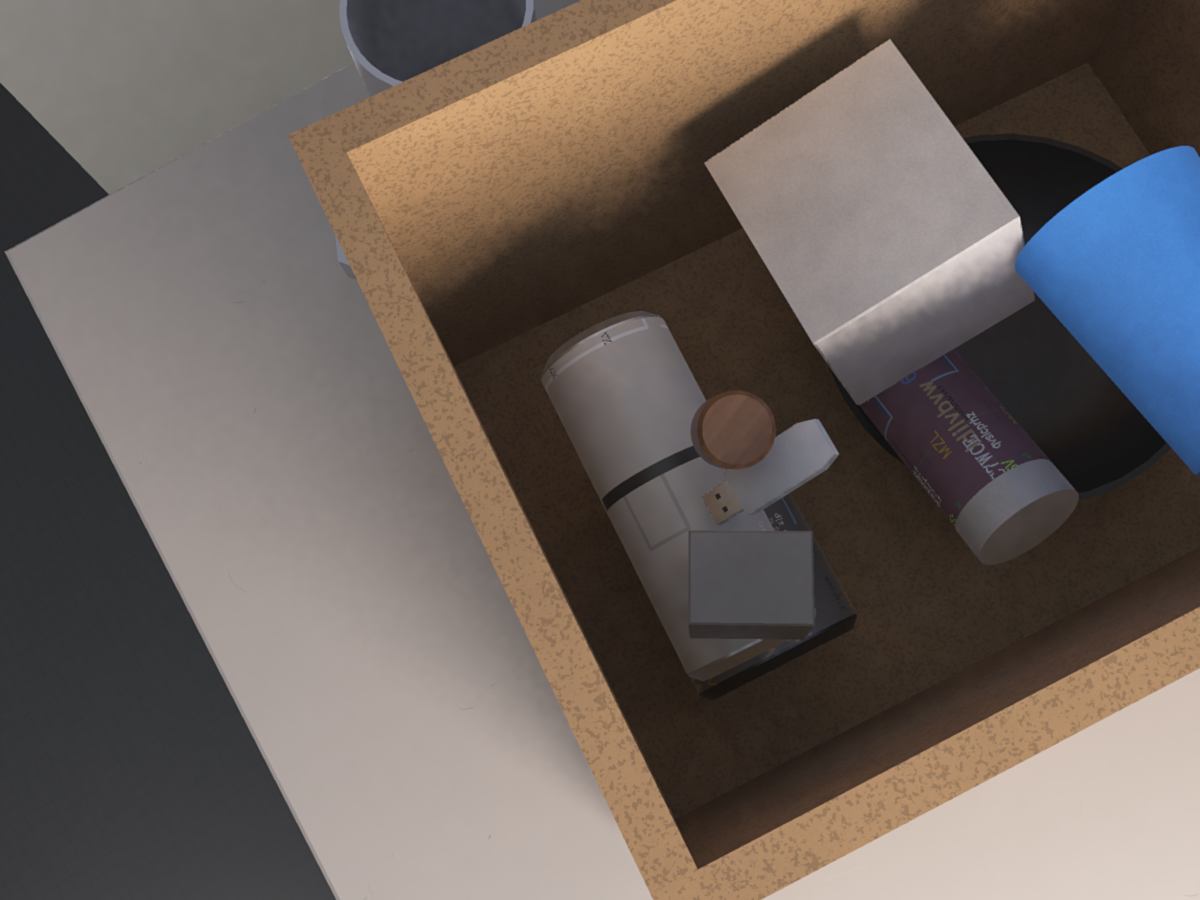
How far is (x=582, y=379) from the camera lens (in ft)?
1.462

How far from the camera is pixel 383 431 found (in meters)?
0.578

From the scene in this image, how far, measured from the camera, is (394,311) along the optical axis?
358 mm

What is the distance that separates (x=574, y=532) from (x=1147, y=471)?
0.872ft

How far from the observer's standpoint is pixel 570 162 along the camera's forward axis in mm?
445

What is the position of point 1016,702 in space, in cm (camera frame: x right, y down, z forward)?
(11.2, 6.8, 32.6)

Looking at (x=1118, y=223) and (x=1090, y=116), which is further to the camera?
(x=1090, y=116)

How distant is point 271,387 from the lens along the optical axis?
585mm

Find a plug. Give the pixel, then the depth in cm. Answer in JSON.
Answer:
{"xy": [773, 473], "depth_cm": 41.5}

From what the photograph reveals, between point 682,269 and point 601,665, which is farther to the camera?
point 682,269

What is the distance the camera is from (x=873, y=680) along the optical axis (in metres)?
0.540

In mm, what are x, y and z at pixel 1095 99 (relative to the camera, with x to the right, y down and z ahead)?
(247, -175, 603)

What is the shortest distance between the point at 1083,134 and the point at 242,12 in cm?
67.3

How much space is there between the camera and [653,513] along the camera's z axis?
1.427 ft

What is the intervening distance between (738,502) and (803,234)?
0.316ft

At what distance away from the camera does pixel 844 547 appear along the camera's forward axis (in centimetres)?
55.4

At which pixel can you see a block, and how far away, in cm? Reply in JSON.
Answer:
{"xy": [751, 585], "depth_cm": 37.9}

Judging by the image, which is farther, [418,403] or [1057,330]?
[1057,330]

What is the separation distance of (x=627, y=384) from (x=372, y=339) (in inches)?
7.61
